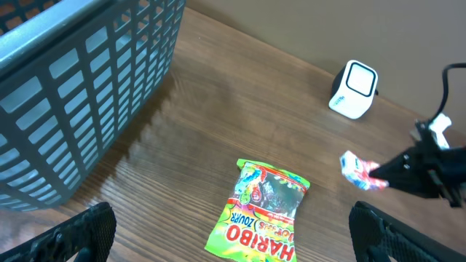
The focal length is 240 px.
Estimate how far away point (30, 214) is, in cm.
31.2
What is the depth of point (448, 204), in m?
0.540
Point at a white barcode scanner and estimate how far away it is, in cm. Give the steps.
Location: (354, 82)
Endpoints: (341, 114), (366, 65)
Apparent size = sqrt((366 - 341)^2 + (114 - 65)^2) = 55 px
Actual size ≈ 14.0 cm
Distance from the camera = focal length * actual size / apparent size = 240 * 14.0 / 55 = 61.1 cm
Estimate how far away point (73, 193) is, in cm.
33.5
